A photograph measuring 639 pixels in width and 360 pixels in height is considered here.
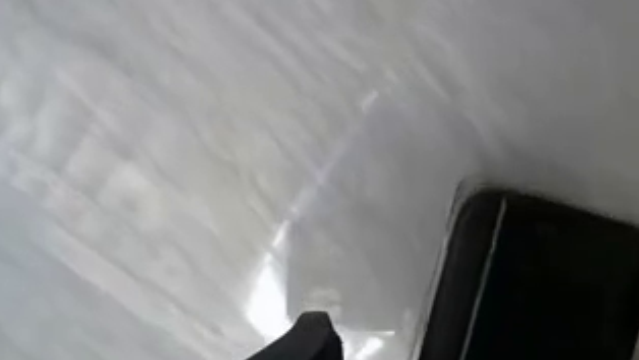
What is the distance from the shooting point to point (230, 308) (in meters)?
0.198

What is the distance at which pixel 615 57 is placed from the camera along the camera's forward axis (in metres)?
0.181

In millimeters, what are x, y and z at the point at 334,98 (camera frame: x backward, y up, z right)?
(-193, 23, 5)

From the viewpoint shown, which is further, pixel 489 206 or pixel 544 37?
pixel 544 37

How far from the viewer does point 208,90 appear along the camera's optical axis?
199 millimetres

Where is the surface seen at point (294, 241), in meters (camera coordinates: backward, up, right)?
(-0.195, -0.018, -0.007)

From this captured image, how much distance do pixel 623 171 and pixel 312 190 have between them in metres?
0.090

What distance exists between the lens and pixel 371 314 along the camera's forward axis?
0.628 feet

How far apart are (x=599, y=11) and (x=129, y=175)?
0.143m

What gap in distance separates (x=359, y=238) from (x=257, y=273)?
0.031 m

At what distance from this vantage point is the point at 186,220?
200 mm

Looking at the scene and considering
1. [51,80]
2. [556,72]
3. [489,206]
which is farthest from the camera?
[51,80]

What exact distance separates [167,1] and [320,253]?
0.083 m

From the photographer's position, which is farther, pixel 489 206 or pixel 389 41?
pixel 389 41

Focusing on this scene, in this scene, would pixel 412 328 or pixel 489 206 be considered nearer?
pixel 489 206

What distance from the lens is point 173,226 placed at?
0.200 meters

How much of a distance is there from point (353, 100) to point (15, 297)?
4.52 inches

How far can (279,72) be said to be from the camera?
195mm

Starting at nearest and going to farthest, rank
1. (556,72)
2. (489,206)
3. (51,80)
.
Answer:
1. (489,206)
2. (556,72)
3. (51,80)

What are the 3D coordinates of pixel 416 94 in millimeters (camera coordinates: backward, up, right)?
(-190, 24, 28)

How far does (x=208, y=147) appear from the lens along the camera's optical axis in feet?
0.651

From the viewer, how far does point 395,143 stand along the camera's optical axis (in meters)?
0.190

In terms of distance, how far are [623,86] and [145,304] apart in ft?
0.501
